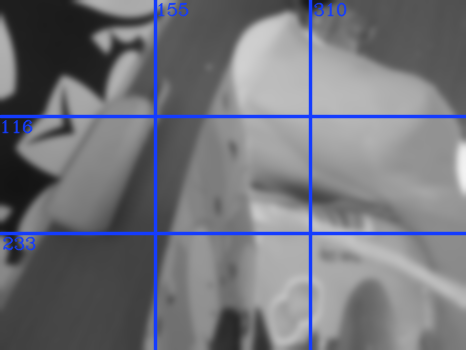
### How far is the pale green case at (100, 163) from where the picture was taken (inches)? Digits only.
15.1

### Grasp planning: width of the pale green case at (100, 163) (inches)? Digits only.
2.9

